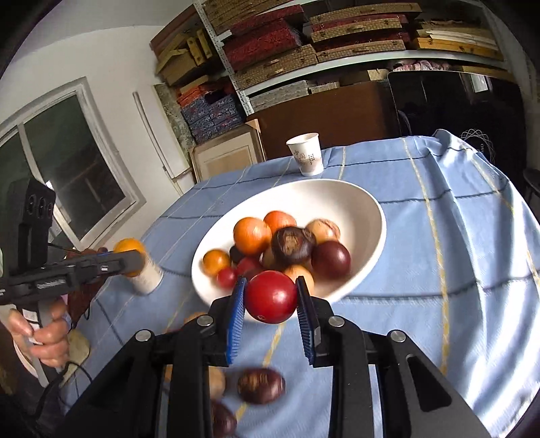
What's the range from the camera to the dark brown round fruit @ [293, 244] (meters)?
0.197
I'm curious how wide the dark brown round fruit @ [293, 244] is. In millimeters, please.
44
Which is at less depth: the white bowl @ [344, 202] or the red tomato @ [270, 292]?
red tomato
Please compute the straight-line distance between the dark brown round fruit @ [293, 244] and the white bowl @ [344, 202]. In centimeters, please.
13.9
